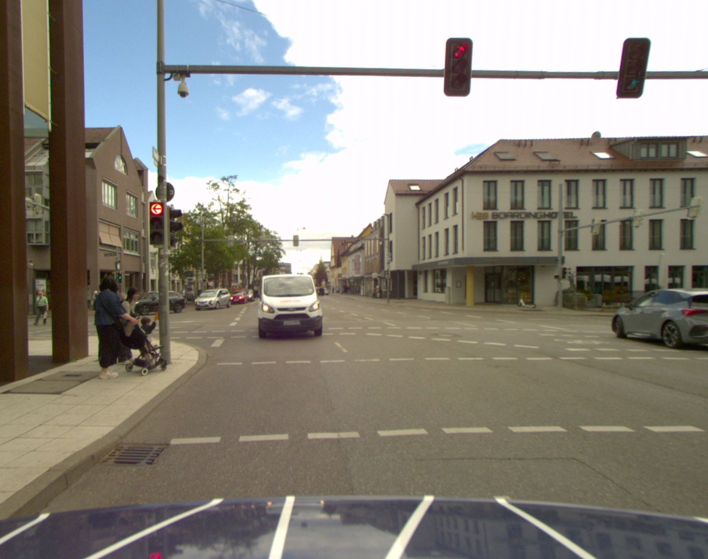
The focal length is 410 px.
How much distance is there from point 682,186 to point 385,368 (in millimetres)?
37997

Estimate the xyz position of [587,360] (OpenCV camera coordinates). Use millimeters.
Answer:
(4884, 1758, 9665)

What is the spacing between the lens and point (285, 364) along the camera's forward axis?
28.2ft

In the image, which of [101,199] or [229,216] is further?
[229,216]

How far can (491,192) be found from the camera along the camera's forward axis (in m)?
34.3

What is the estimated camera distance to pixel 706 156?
38.3 meters

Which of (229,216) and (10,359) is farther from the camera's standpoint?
(229,216)

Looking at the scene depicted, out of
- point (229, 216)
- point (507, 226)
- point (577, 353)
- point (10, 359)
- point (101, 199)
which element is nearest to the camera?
point (10, 359)

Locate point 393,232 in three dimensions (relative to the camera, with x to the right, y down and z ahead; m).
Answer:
(3.96, -5.22, 47.72)

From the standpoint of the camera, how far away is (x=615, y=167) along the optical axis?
116ft

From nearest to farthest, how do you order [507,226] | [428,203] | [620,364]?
[620,364] < [507,226] < [428,203]

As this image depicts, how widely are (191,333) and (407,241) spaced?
34330 millimetres

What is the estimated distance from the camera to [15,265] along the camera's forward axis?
19.1 ft

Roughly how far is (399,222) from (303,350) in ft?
121

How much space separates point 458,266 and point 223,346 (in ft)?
94.6

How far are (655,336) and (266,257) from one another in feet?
232

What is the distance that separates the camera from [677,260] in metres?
36.1

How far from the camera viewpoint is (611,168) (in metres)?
35.0

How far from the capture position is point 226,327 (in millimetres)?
16527

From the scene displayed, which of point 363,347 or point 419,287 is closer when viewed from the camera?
point 363,347

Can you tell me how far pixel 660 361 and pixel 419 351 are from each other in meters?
4.89

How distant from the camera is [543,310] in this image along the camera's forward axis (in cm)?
3100

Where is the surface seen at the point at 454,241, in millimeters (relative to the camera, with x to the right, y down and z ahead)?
(8169, -3157, 36791)
